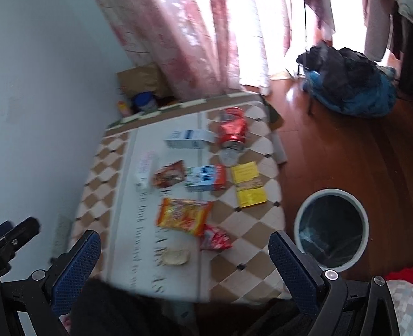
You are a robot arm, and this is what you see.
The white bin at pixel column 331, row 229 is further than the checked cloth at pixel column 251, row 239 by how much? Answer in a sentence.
Depth difference is 25.7 cm.
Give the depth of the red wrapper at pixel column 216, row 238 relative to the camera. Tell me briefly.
Depth: 35.8 cm.
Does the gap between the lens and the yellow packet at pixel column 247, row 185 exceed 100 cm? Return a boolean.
false
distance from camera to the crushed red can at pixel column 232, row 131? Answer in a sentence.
That's 45.9 cm.
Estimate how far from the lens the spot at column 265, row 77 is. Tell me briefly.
Somewhere near 111.8 cm.
